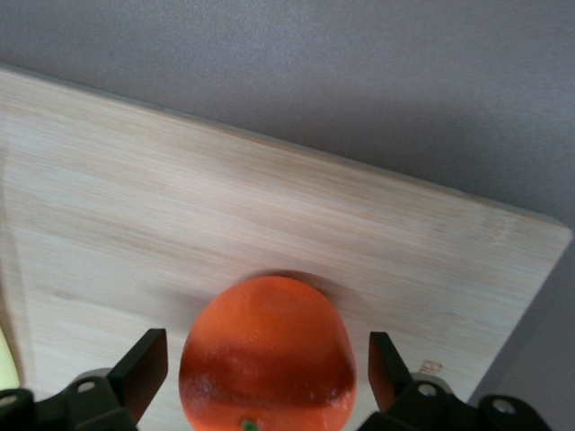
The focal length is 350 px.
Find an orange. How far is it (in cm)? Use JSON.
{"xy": [268, 364], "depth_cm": 12.5}
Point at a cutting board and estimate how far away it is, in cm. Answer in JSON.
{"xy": [140, 208], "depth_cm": 16.2}
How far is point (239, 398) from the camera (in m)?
0.123
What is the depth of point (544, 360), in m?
0.186
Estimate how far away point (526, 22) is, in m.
0.132
